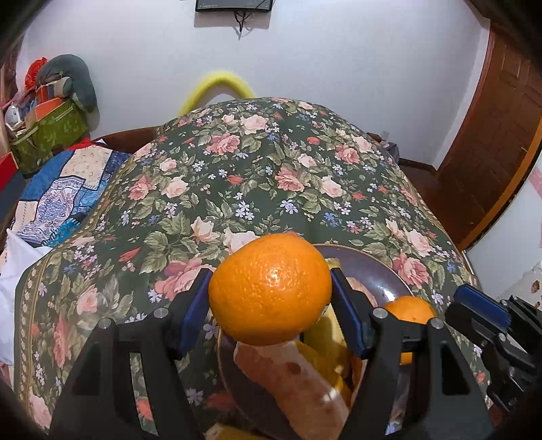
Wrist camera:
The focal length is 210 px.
What depth does the camera see the orange at 270,288 at? Use a full sentence.
=> The range from the camera to the orange at 270,288 is 8.0 cm.
Seen from the camera, which is farther off, the point at 427,251 or the point at 356,183? Use a full sentence.
=> Of the point at 427,251 and the point at 356,183, the camera is farther from the point at 356,183.
Next: the point at 229,111 or the point at 171,119, which is closer to the camera? Use a full sentence.
=> When the point at 229,111 and the point at 171,119 are compared by distance to the camera, the closer is the point at 229,111.
Distance of the point at 409,78 from the lens? Use a full sentence.
=> In this image, the depth of the point at 409,78 is roughly 101.9 cm.
what is distance between the point at 356,183 and the point at 409,78
Use a full sentence.
=> Between the point at 356,183 and the point at 409,78, the distance is 147.1 cm.
distance camera the point at 328,65
Use a full sentence.
=> The point at 328,65 is at a depth of 99.2 cm.
Tell me how far into the scene the point at 250,275 sits, measured from the camera. Use a full sentence.
=> In camera coordinates, the point at 250,275 has a depth of 8.3 cm.
What's the spatial distance between the point at 328,65 and the orange at 270,288? Use a full sentence.
=> The point at 328,65 and the orange at 270,288 sit about 137.8 cm from each other.
